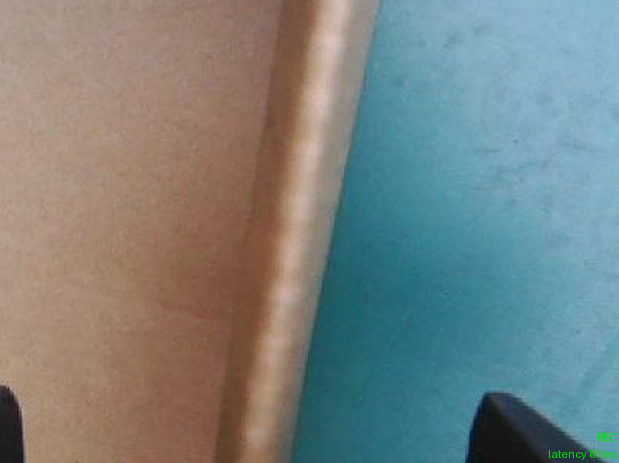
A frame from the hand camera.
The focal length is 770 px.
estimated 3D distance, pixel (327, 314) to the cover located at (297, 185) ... 3.1 cm
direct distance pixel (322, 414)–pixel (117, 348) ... 5.2 cm
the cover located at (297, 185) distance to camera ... 17.4 cm
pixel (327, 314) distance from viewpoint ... 18.0 cm
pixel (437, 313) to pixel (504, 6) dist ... 6.8 cm
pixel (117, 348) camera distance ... 18.4 cm
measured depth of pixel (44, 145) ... 17.7 cm
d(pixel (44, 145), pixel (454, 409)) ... 11.4 cm
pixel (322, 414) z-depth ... 18.4 cm
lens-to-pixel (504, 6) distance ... 16.7 cm
